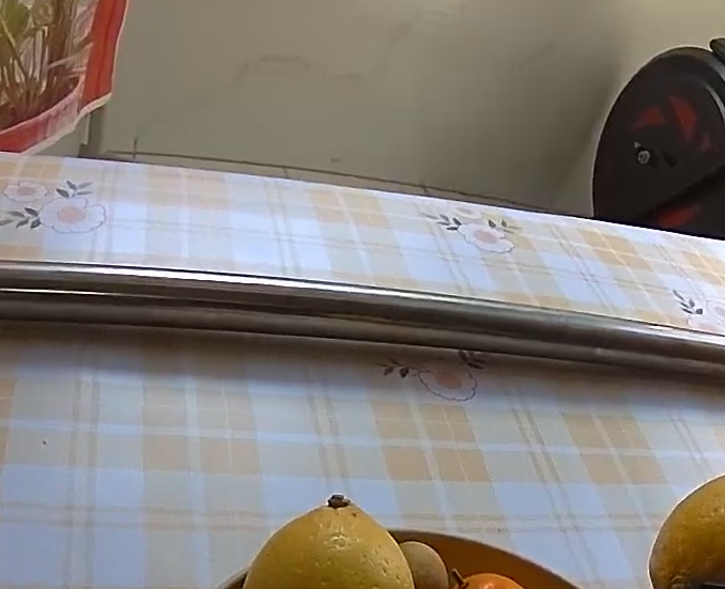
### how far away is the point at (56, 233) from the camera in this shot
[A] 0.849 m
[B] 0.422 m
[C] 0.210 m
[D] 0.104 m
[B]

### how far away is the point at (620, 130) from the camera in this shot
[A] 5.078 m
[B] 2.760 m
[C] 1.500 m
[C]

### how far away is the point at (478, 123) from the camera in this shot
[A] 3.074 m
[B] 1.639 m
[B]

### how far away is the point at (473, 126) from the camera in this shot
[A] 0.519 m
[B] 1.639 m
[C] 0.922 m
[B]

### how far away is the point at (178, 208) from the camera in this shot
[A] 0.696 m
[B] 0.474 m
[B]

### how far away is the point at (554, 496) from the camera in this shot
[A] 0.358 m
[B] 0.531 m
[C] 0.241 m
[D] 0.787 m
[A]

